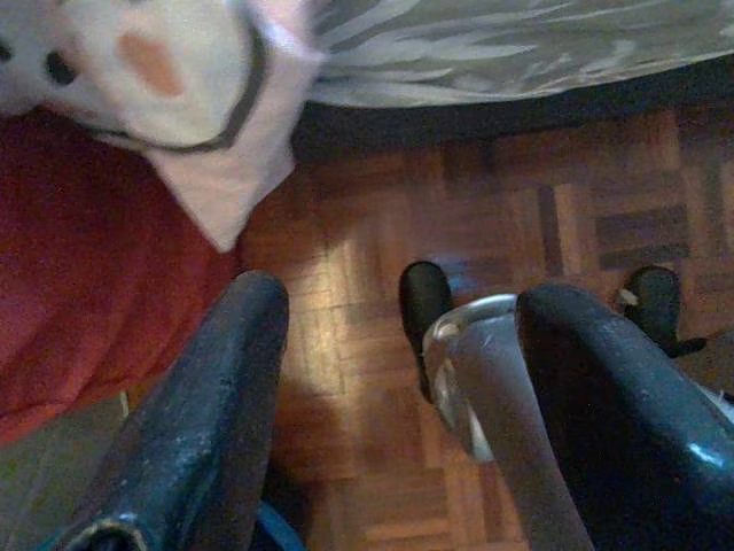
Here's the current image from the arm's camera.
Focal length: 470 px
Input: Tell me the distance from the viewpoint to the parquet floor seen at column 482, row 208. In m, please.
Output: 0.637 meters
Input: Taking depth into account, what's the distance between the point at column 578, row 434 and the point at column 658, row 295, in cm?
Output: 65.2 centimeters
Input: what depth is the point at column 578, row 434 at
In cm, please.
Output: 7.7 centimeters
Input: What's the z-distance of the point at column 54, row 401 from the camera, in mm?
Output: 361 millimeters
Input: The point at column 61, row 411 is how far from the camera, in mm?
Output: 376 millimeters
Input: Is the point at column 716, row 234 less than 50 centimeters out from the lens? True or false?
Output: false
